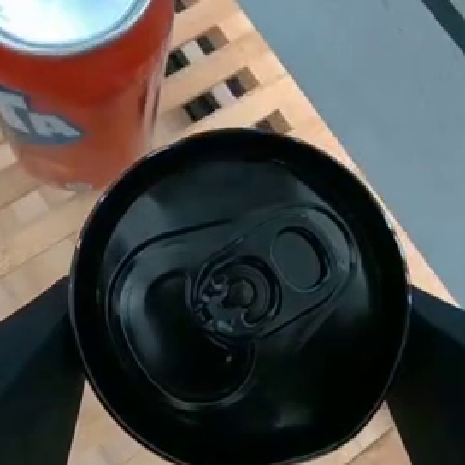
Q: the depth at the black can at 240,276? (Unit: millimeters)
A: 92mm
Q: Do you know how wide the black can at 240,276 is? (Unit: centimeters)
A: 5.5cm
